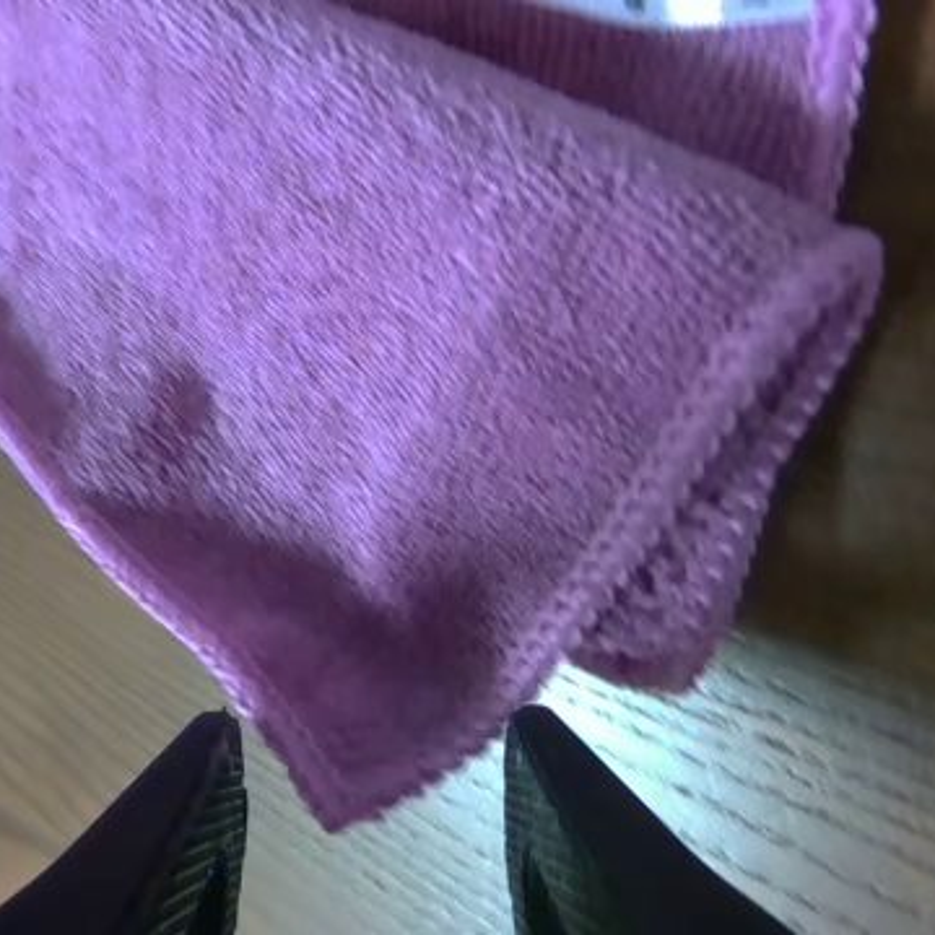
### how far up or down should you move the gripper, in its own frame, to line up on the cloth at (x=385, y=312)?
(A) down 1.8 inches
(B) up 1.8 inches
(B)

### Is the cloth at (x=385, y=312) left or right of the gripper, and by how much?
right 0.1 inches

